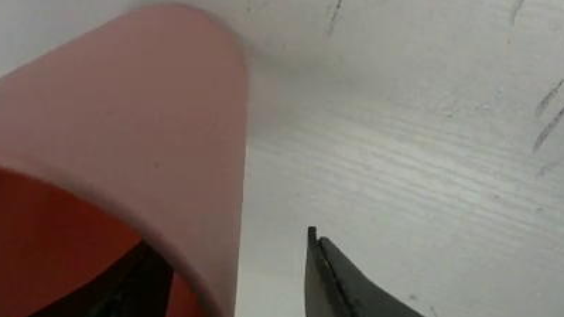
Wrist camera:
Input: Sideways move to line up with the tall salmon-pink cup located at 85,156, please.
Output: 20 mm to the left.
